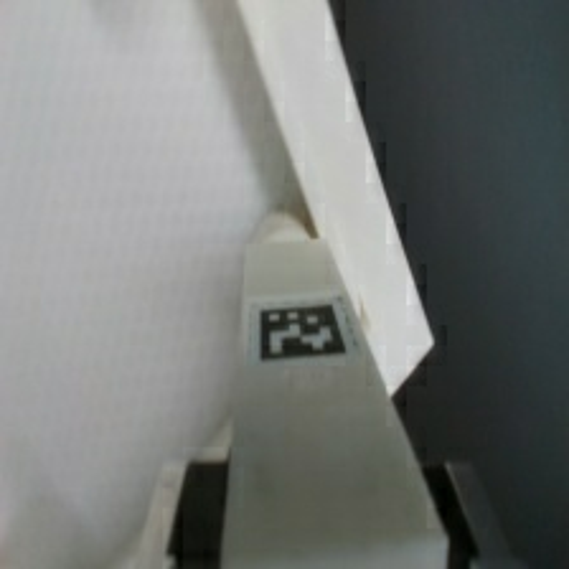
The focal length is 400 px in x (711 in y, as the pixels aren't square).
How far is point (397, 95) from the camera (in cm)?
18.0
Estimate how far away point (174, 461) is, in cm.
19.2
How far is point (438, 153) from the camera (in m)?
0.186
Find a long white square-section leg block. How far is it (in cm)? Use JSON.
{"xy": [298, 49], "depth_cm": 14.6}
